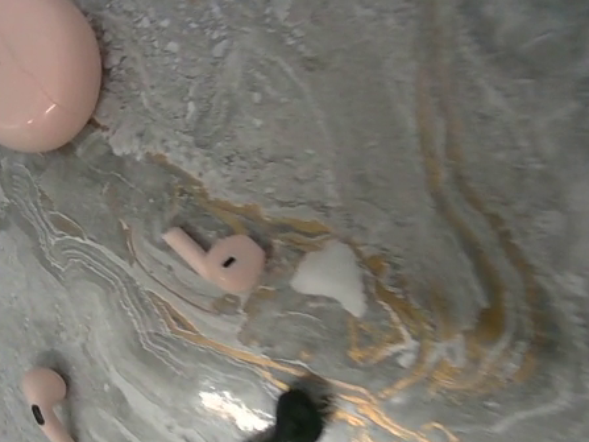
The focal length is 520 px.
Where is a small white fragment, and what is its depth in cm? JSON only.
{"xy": [331, 277], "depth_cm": 14.1}
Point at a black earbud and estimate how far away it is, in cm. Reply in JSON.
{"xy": [283, 426], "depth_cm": 14.2}
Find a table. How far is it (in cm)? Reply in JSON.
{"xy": [489, 119], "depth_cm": 12.1}
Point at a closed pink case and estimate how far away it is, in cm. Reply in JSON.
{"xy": [30, 66], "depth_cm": 14.9}
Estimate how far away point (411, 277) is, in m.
0.13
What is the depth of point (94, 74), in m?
0.15
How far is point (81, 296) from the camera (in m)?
0.18
